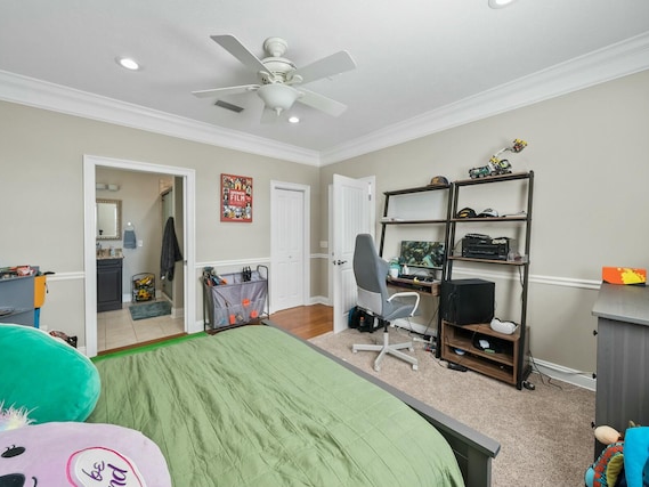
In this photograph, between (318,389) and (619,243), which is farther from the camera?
(619,243)

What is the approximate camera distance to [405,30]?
1851 mm

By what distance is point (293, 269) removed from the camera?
14.9ft

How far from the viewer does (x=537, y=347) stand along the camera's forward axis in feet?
8.36

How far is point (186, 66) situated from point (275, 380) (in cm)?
250

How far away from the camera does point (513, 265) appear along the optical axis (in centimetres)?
254

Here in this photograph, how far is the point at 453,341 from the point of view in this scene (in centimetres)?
273

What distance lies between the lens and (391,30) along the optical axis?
185 centimetres

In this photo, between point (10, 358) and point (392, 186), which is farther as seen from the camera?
point (392, 186)

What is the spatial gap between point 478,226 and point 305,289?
283 centimetres

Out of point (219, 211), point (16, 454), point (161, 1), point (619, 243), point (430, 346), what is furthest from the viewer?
point (219, 211)

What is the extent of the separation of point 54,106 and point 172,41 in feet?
5.31

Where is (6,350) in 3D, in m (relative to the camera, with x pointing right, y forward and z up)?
(-1.04, 0.82, -0.35)

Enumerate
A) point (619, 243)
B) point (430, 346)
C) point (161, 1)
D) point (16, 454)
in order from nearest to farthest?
point (16, 454) → point (161, 1) → point (619, 243) → point (430, 346)

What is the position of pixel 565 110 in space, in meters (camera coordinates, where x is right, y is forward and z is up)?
(2.08, 2.38, 1.16)

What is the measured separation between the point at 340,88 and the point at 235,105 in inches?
46.1

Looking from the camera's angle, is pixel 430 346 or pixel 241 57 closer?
pixel 241 57

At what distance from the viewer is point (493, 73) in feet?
7.88

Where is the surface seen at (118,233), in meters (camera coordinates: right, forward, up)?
(-3.93, 4.88, 0.19)

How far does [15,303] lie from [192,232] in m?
1.64

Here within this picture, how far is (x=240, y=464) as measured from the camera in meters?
0.77

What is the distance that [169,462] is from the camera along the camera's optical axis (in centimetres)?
76

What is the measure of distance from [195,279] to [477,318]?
3.24 metres
